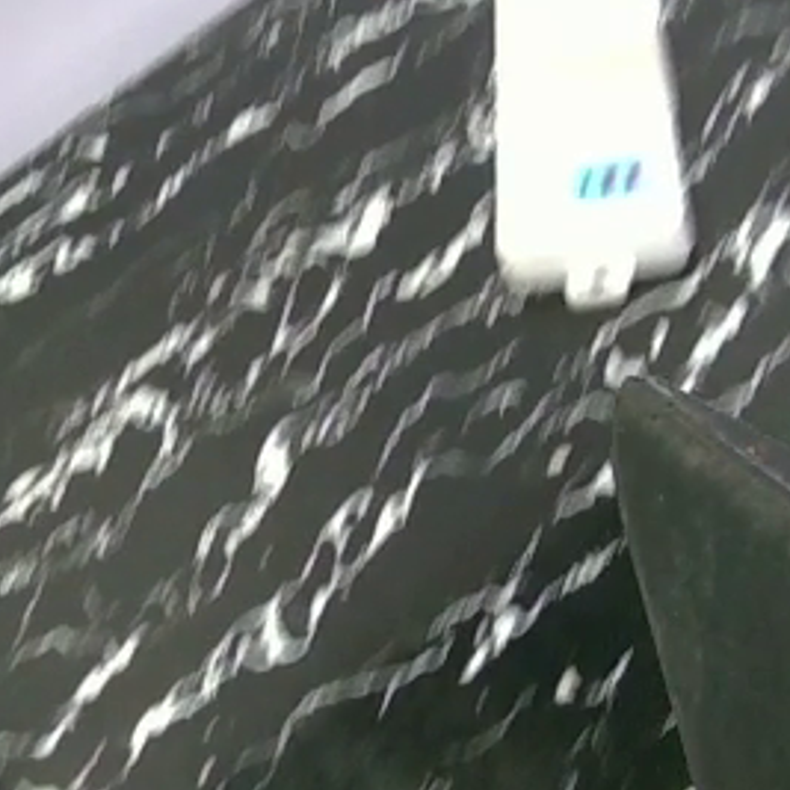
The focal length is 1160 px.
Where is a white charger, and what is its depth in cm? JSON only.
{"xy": [590, 170], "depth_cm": 50.9}
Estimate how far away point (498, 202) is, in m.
0.519
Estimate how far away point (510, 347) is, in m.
0.499
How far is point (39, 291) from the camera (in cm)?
63.7
